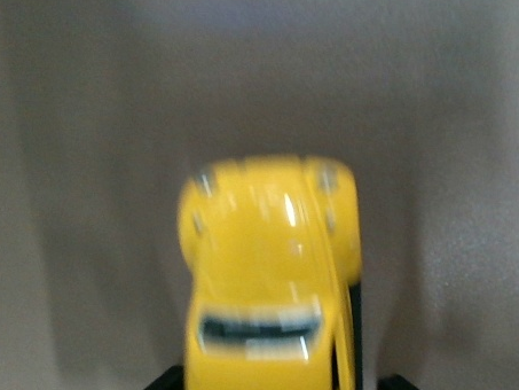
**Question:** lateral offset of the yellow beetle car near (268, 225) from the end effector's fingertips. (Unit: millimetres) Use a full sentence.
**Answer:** Centering the tool tip on the yellow beetle car calls for a sideways translation of 2 millimetres to the left.

